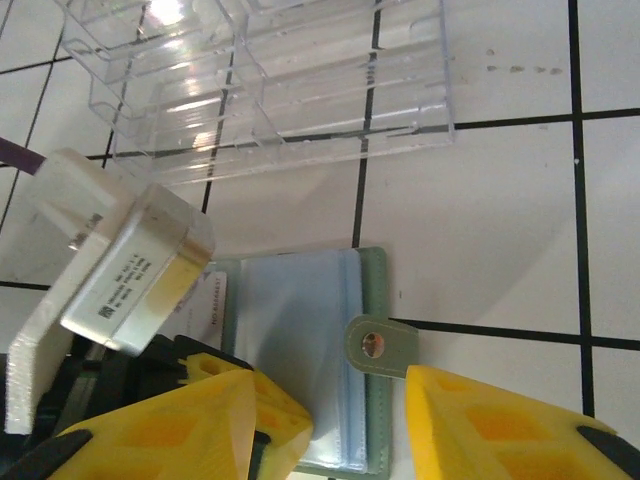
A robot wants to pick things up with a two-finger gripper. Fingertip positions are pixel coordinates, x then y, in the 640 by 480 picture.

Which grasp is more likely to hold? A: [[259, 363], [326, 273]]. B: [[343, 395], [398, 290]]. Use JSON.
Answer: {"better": "B", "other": "misses"}

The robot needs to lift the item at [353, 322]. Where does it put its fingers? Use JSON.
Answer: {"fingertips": [[351, 380], [396, 305]]}

